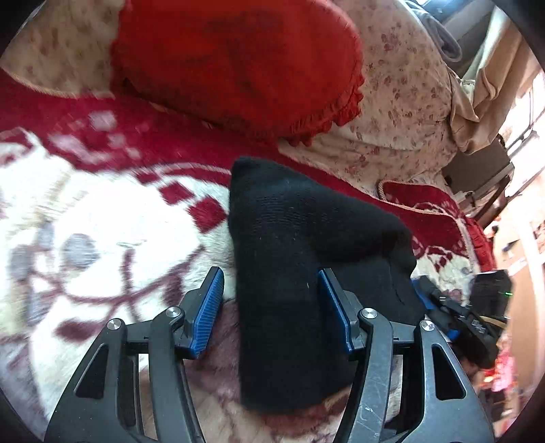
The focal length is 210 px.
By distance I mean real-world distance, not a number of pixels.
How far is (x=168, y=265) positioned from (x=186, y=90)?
20.7cm

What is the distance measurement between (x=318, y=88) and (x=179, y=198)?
0.243m

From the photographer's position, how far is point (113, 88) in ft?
0.609

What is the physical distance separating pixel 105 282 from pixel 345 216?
15.8 cm

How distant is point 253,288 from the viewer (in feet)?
0.322

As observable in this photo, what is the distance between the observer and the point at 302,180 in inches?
5.34

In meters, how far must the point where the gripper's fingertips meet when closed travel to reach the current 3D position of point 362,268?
0.076

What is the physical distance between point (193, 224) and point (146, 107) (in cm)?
16.8

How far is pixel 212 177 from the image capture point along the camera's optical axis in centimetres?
17.6

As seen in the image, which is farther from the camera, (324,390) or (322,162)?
(322,162)

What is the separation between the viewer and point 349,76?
0.250 m

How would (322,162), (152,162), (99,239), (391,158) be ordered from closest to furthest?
(99,239) → (152,162) → (322,162) → (391,158)

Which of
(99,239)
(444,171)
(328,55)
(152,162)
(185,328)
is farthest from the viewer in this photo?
(444,171)

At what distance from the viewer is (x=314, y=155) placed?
412 millimetres

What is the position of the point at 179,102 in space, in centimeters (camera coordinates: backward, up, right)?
(-21.0, 14.8, -11.1)

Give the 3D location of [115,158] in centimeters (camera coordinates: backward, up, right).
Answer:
(-13.2, 5.3, -12.6)

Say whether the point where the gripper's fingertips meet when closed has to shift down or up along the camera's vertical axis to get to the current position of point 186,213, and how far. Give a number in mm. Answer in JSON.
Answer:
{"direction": "up", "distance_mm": 41}

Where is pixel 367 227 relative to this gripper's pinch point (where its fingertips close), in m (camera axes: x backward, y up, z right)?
(-0.016, 0.032, 0.074)

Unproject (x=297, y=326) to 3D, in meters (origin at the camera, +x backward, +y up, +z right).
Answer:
(-0.092, -0.050, 0.014)

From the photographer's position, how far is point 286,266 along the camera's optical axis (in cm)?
10.2

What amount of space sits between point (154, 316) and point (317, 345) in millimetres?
91

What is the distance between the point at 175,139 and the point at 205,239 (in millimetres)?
114

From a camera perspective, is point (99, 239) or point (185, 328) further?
point (99, 239)

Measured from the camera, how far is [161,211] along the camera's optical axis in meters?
0.133

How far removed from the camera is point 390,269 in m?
0.167

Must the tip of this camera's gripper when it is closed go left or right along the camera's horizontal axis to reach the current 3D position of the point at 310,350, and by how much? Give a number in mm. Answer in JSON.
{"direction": "right", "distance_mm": 21}
